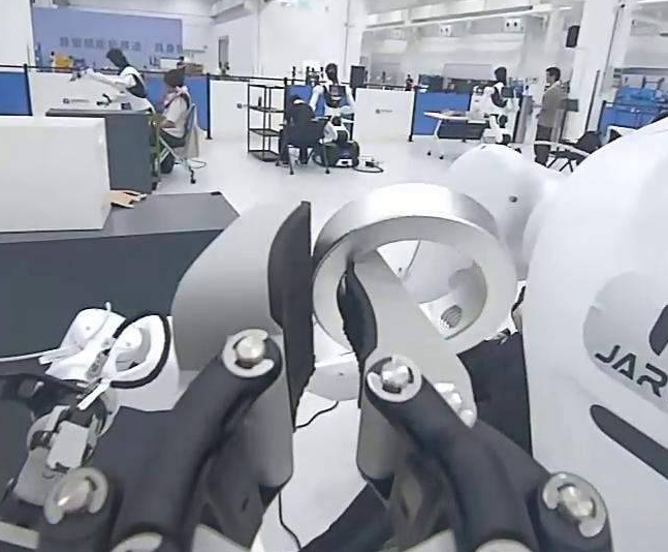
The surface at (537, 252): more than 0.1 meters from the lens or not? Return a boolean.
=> True
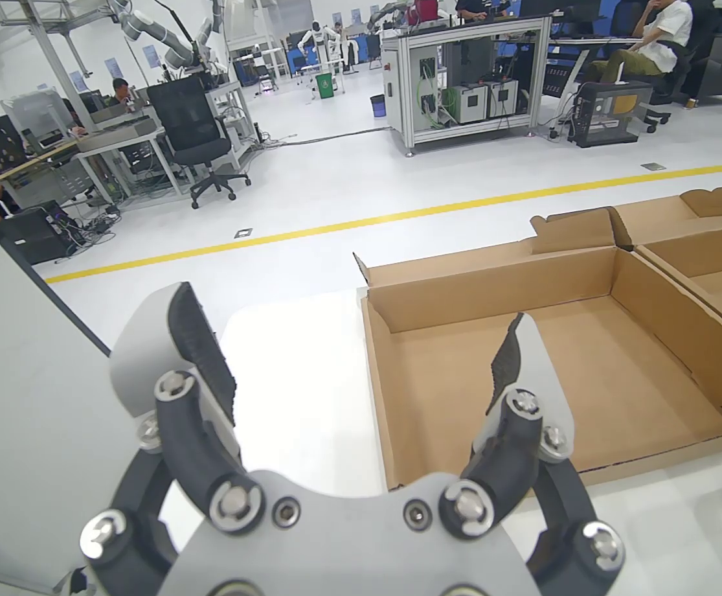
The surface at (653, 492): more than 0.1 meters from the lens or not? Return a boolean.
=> True
